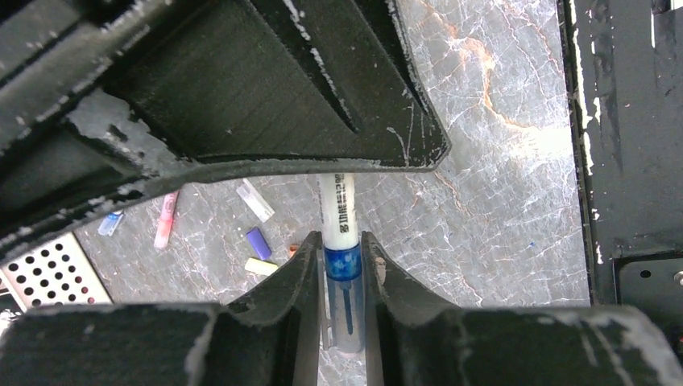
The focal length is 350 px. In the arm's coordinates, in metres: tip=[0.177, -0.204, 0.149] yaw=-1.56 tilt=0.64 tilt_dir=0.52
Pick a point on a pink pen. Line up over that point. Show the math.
Pink pen: pixel (162, 223)
Going straight down, the gripper lands at: (404, 162)
Gap right in the image: about -0.249 m
Gap up in the image: about -0.081 m
Image right, in the arm's axes = (cos(yaw), sin(yaw)) = (cos(-1.56), sin(-1.56)) = (0.011, -1.000)
Image up, in the arm's axes = (-sin(yaw), cos(yaw)) = (1.000, 0.011)
Move = gap right * image right + gap up * image up = -0.249 * (0.011, -1.000) + (-0.081) * (1.000, 0.011) = (-0.084, 0.248) m
Target = tip + move = (0.177, -0.204) + (-0.084, 0.248) = (0.093, 0.044) m
Distance to move = sqrt((-0.084)^2 + 0.248^2) = 0.262 m
Lined up to begin with (within 0.02 m)? 0.262 >= 0.02, so no
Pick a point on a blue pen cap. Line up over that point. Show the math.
Blue pen cap: pixel (257, 241)
Going straight down, the gripper lands at: (404, 162)
Gap right in the image: about -0.137 m
Gap up in the image: about -0.088 m
Image right, in the arm's axes = (cos(yaw), sin(yaw)) = (cos(-1.56), sin(-1.56)) = (0.011, -1.000)
Image up, in the arm's axes = (-sin(yaw), cos(yaw)) = (1.000, 0.011)
Move = gap right * image right + gap up * image up = -0.137 * (0.011, -1.000) + (-0.088) * (1.000, 0.011) = (-0.090, 0.136) m
Target = tip + move = (0.177, -0.204) + (-0.090, 0.136) = (0.087, -0.068) m
Distance to move = sqrt((-0.090)^2 + 0.136^2) = 0.163 m
Lined up to begin with (within 0.02 m)? 0.163 >= 0.02, so no
